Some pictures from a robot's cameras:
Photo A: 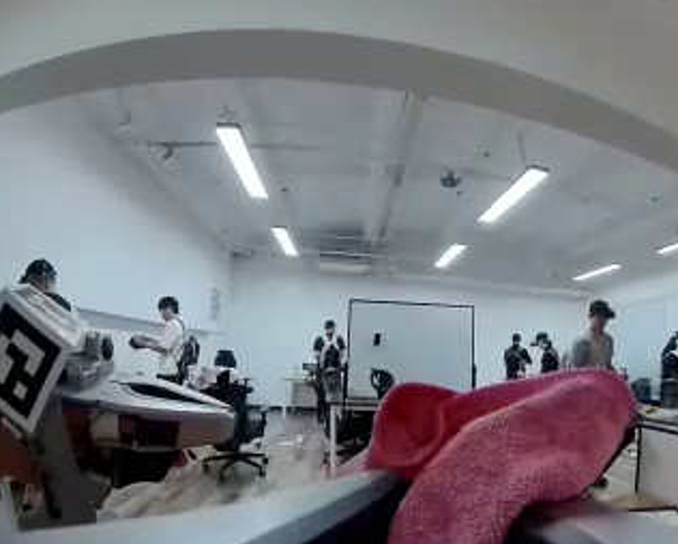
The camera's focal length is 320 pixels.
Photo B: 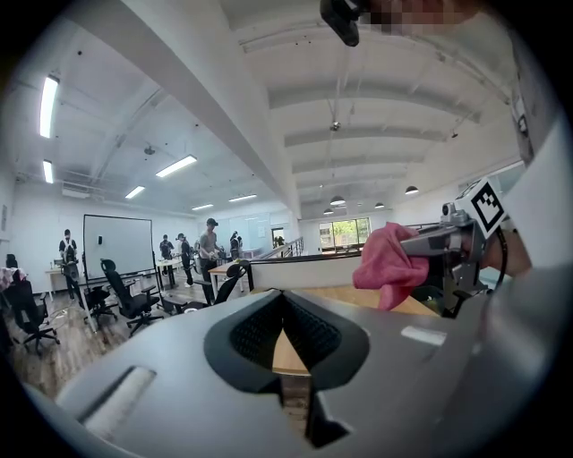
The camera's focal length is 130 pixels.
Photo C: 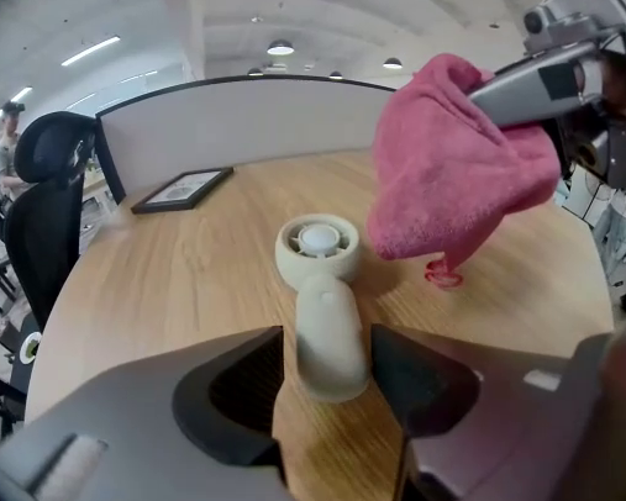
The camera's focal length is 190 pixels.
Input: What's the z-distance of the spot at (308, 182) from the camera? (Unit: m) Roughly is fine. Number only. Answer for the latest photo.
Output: 0.4
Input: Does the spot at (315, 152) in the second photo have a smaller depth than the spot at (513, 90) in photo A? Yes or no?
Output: No
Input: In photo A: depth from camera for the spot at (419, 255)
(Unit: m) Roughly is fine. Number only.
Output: 5.8
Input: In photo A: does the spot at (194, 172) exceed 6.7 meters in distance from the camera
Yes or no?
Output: No
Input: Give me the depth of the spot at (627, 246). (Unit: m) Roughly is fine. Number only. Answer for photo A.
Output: 4.7
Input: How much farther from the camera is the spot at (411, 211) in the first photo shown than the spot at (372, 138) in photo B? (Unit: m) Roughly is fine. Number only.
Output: 2.0
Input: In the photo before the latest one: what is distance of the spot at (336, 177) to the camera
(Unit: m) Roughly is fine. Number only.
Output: 5.6
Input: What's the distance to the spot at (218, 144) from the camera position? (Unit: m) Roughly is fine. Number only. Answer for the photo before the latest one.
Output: 3.0
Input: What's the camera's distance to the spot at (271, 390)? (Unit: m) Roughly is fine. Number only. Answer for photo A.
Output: 6.0
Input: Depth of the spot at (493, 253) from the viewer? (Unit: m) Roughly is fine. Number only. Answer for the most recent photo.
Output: 0.2
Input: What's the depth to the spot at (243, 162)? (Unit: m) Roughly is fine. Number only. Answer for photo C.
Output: 0.5
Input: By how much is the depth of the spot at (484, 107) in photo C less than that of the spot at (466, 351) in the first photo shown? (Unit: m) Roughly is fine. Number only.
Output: 2.8
